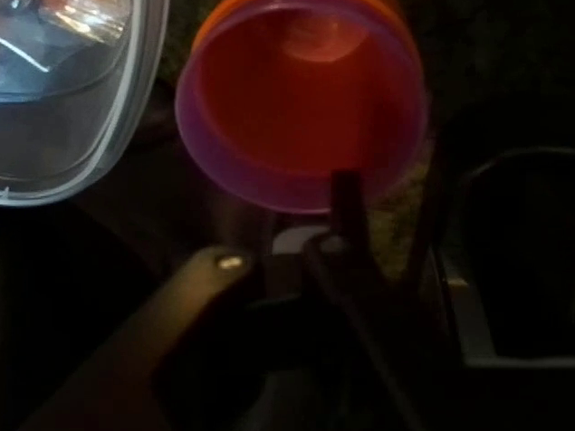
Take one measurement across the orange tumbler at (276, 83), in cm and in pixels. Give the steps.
True span ≈ 7.9 cm
Opposite edges: (178, 123), (410, 31)
Span in the image = √((410 − 178)² + (123 − 31)²) = 250 px
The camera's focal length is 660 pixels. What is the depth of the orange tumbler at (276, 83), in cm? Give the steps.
Distance from the camera = focal length × true span ÷ span in the image = 660 × 7.9 ÷ 250 = 20.9 cm
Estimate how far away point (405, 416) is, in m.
0.08
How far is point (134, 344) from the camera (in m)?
0.10
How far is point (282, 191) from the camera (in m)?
0.23
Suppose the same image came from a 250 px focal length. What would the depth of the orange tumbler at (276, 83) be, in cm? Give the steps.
Distance from the camera = focal length × true span ÷ span in the image = 250 × 7.9 ÷ 250 = 7.9 cm
